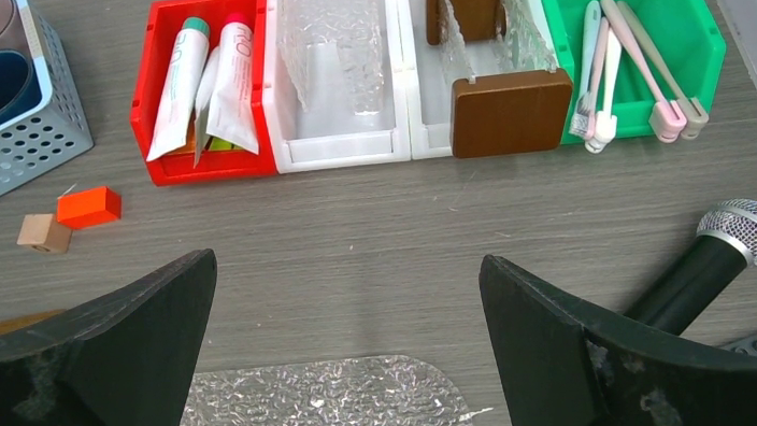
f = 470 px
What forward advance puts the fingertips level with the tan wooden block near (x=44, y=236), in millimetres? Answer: Approximately 172 millimetres.
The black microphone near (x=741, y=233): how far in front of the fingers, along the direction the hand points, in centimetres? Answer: Approximately 11.4 centimetres.
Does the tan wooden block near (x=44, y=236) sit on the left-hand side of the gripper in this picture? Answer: Yep.
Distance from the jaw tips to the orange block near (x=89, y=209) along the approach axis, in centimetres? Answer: Approximately 19.8 centimetres.
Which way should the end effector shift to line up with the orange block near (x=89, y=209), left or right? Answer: Left.
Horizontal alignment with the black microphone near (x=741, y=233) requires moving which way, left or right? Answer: Right.
